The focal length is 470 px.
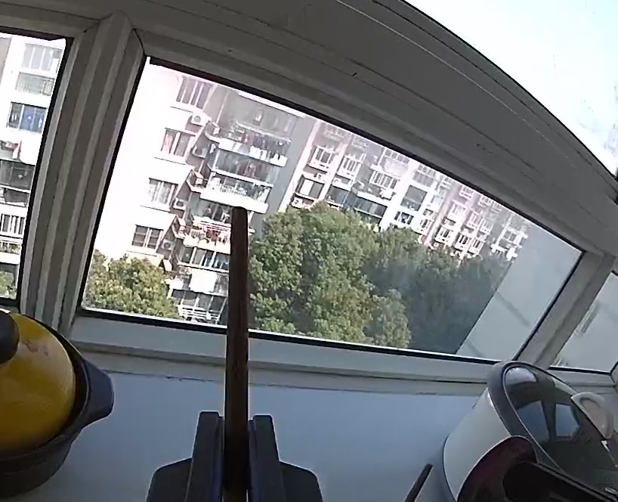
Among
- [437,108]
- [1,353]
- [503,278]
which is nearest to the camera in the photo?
[1,353]

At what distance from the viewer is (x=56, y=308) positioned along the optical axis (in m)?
0.416

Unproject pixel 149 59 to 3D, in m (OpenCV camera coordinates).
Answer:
(-0.135, -0.176, 0.378)

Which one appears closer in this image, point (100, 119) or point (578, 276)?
point (100, 119)

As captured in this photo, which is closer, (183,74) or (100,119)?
(100,119)

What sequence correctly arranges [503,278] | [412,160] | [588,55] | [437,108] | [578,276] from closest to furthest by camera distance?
[437,108], [412,160], [588,55], [503,278], [578,276]

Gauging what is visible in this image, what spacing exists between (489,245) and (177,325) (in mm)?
487

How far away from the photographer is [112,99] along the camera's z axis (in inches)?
13.97

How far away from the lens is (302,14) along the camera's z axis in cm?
35.9

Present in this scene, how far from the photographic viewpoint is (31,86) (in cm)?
34.9

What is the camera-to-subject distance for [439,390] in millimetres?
738

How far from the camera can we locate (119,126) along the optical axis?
0.393 metres

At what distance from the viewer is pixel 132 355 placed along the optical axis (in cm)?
48.6

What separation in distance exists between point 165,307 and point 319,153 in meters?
0.249

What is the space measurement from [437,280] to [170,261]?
40.0 cm

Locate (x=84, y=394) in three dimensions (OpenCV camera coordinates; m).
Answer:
(-0.168, 0.106, 0.311)

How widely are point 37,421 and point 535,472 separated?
296 millimetres

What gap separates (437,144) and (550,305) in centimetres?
56.8

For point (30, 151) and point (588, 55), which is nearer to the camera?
point (30, 151)

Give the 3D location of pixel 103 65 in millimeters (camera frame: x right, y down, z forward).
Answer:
(-158, -155, 330)

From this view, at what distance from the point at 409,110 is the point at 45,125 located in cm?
34.6

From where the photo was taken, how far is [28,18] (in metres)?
0.294

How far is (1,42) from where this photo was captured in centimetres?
31.7
